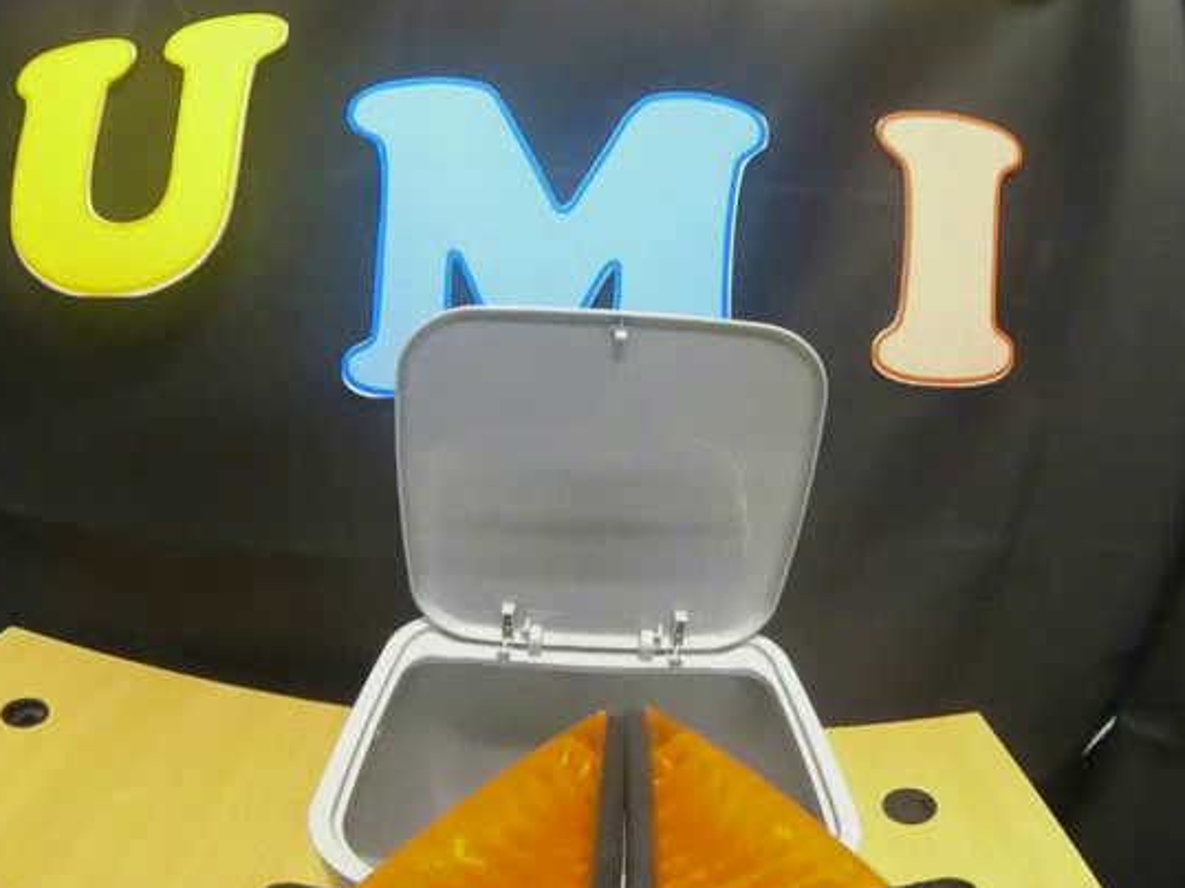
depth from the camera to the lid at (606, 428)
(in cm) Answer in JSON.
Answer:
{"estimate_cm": 31.8}
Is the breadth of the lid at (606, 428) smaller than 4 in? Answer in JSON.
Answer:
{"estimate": false}
